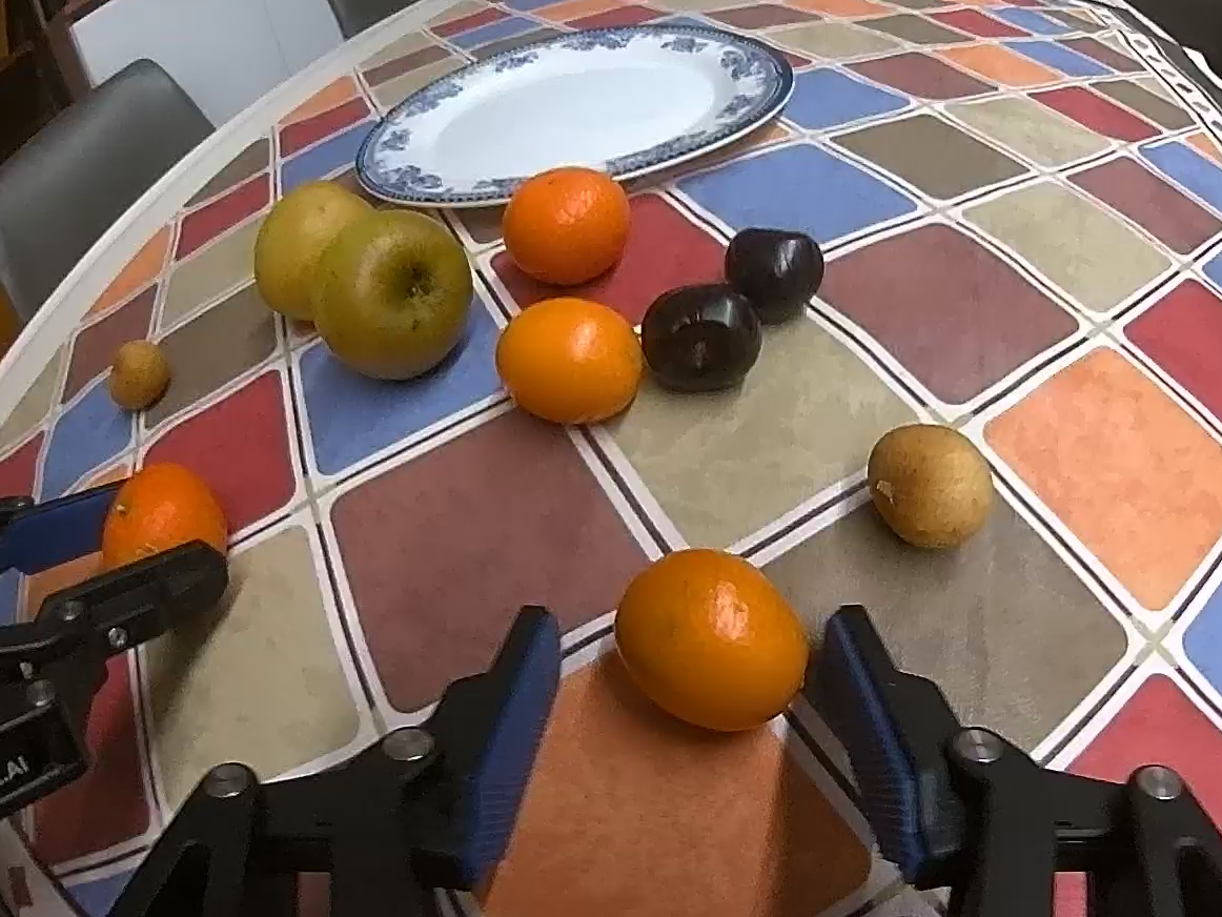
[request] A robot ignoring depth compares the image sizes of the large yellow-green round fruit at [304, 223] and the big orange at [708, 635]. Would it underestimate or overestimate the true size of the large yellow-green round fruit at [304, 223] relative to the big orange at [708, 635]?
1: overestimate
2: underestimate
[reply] 2
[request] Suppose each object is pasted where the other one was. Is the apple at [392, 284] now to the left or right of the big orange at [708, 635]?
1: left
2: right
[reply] 2
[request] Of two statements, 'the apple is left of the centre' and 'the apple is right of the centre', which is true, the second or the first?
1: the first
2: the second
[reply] 1
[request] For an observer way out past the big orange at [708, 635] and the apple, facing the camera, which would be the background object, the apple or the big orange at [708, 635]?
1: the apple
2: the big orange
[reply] 2
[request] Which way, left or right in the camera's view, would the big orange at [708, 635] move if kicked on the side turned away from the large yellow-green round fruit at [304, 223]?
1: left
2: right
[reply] 1
